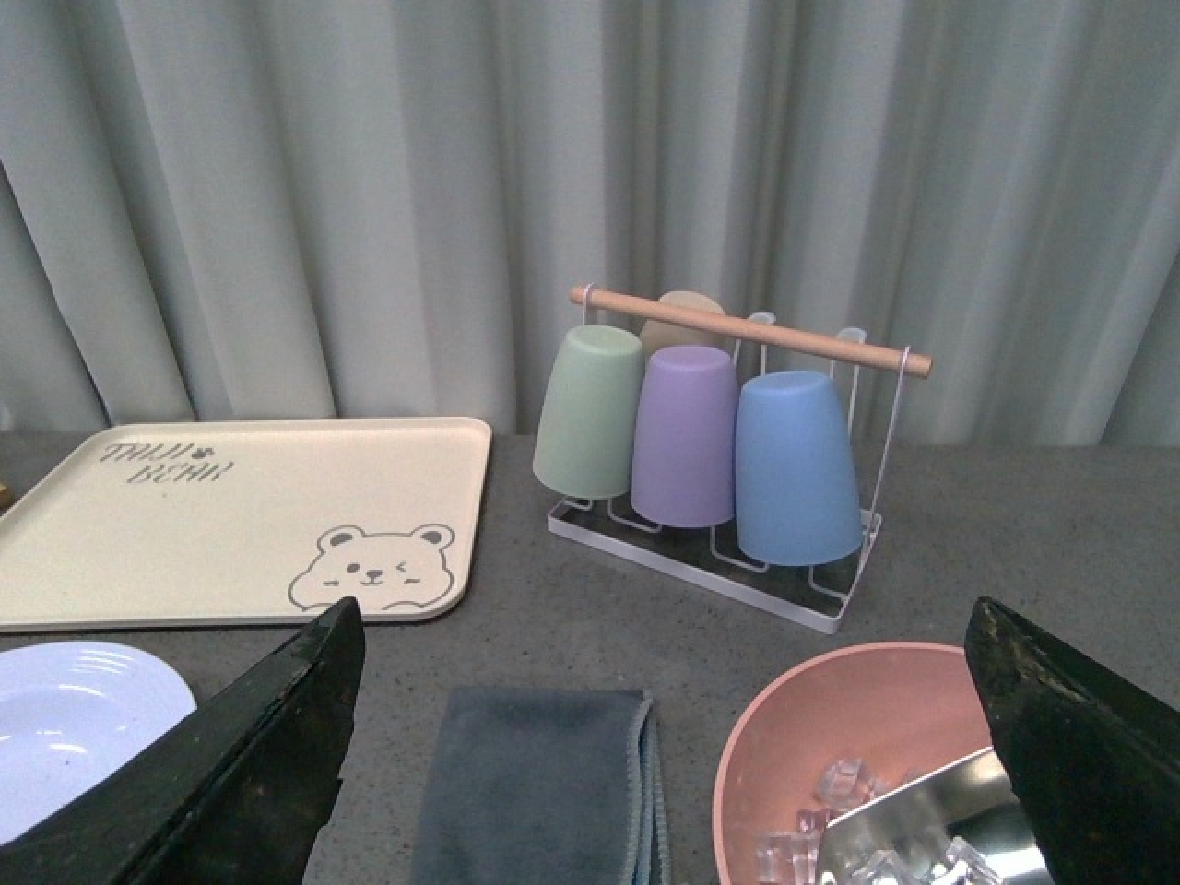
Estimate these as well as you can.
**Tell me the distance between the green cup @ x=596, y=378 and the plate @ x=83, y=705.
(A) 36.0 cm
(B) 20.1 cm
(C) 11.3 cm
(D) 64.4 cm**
A

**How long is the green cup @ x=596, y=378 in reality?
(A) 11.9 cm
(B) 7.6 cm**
A

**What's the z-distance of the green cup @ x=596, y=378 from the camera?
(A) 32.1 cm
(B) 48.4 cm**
B

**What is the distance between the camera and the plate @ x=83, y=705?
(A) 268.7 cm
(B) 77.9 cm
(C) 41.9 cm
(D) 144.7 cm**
C

